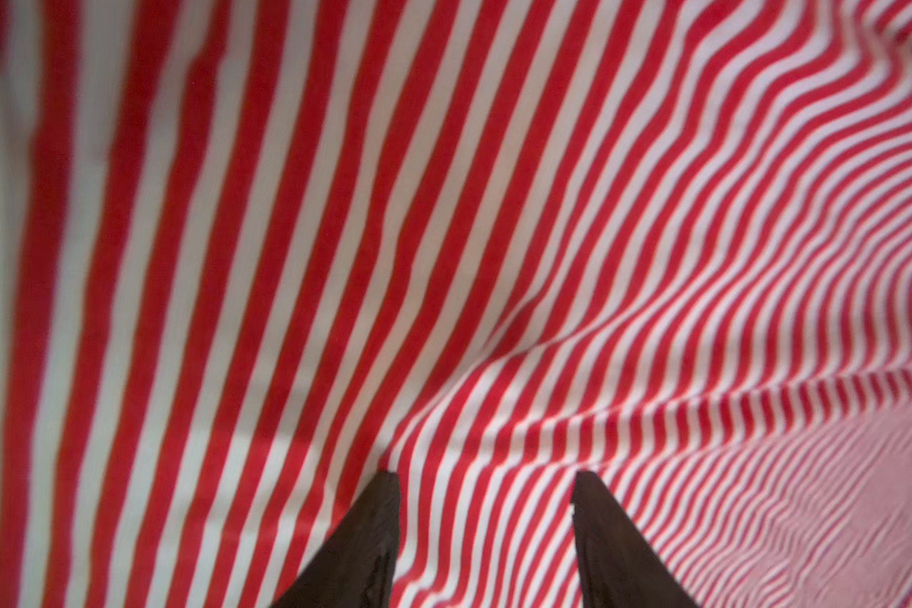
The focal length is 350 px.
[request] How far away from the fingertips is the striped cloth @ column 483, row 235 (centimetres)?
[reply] ~6.5 centimetres
